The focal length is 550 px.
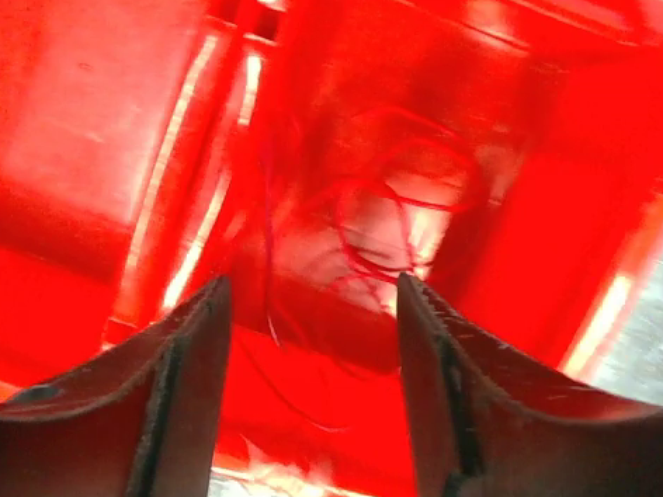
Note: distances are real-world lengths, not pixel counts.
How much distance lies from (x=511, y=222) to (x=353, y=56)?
8.6cm

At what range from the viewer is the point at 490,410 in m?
0.074

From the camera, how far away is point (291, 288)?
0.225m

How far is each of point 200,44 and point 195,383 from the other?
3.05 inches

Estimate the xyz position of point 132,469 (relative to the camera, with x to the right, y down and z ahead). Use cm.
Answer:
(-2.7, 3.0, 7.5)

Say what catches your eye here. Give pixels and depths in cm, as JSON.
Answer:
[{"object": "red bin", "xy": [72, 94], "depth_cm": 20.0}]

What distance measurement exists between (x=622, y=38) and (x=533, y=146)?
0.055m

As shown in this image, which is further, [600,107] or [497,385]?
[600,107]

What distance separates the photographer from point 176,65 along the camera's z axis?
199mm

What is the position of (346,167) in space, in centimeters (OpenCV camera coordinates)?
(0.6, -3.1, 21.3)

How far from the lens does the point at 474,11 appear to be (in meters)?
0.183

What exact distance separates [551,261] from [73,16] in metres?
0.186

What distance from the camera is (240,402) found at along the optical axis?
0.573ft

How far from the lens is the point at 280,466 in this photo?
6.28 inches

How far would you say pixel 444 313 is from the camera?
0.118 m

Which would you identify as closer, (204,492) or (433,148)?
(204,492)

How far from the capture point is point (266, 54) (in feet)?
0.419

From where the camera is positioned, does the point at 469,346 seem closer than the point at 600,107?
Yes
